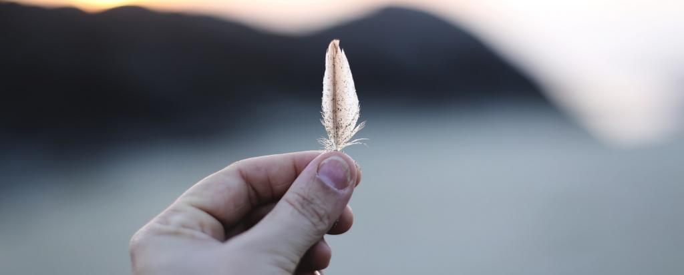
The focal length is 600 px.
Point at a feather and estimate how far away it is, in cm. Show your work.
Position in the image: (338, 101)
Edge pixels: (336, 39), (341, 149)
Span in pixels = sqrt((341 - 336)^2 + (149 - 39)^2) = 110 px
Actual span ≈ 4.6 cm
Depth = focal length * actual span / span in pixels = 600 * 4.6 / 110 = 25.1 cm
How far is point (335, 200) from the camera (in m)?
0.226
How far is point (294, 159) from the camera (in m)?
0.256
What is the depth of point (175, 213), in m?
0.217
